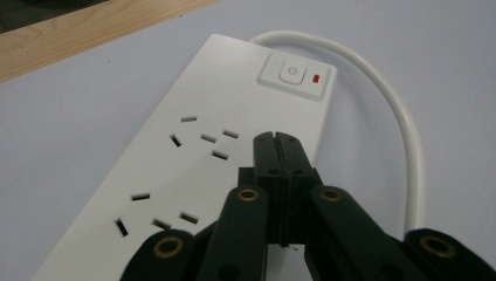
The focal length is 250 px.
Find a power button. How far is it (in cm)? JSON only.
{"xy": [294, 70], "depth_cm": 14.7}
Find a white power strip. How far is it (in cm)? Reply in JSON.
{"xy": [250, 90], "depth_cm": 14.2}
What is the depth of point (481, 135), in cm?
16.1
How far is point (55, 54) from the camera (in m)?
0.22
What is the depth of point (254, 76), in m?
0.15
